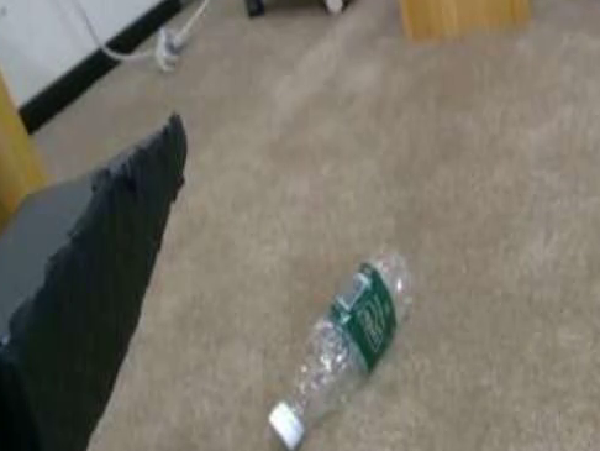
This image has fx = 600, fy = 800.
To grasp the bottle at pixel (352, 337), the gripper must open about 0.067 metres.
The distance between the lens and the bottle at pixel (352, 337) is 0.569 metres.
